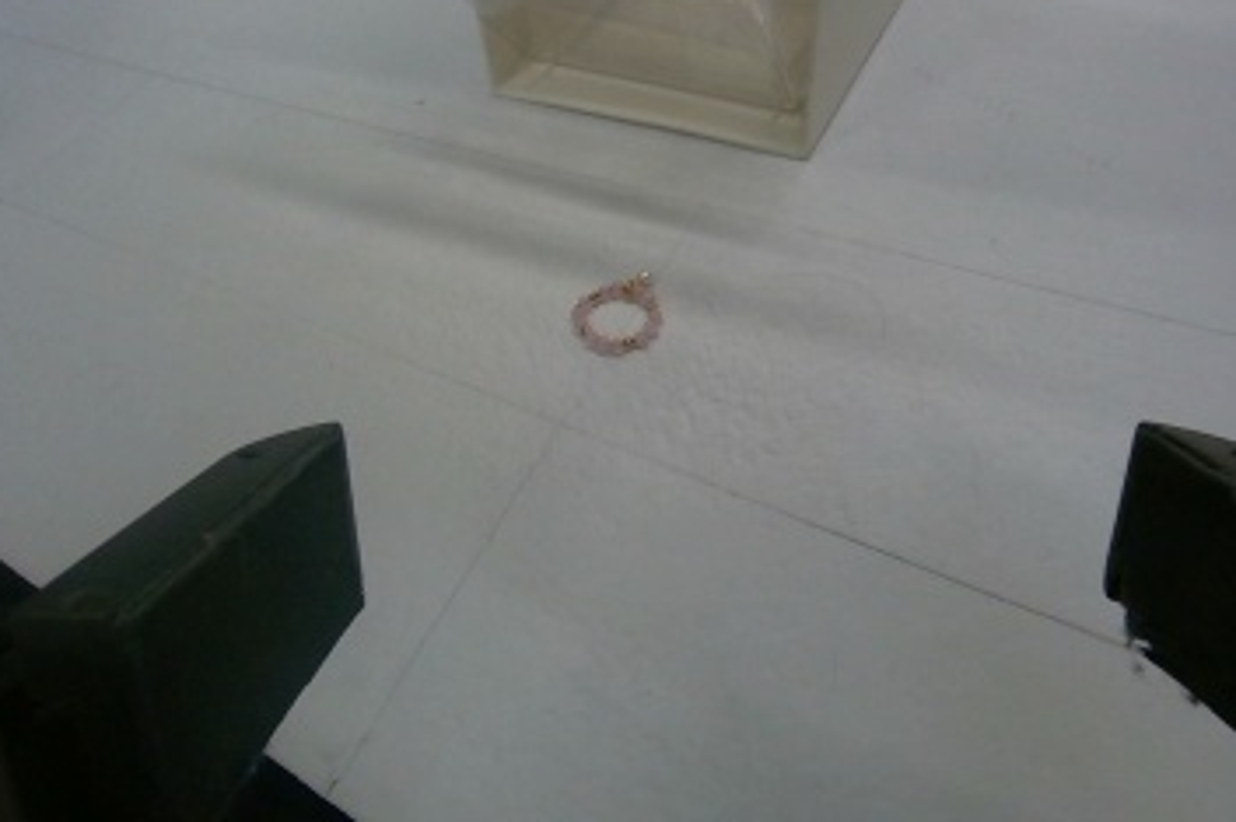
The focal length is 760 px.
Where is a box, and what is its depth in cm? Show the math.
Position in the image: (726, 61)
Edges: (491, 69), (859, 69)
Size in pixels = 859 - 491 = 368 px
Real size ~ 14.6 cm
Depth = focal length * real size / size in pixels = 760 * 14.6 / 368 = 30.2 cm
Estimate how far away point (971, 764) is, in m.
0.159
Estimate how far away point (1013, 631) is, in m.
0.172
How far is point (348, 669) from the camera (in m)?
0.193
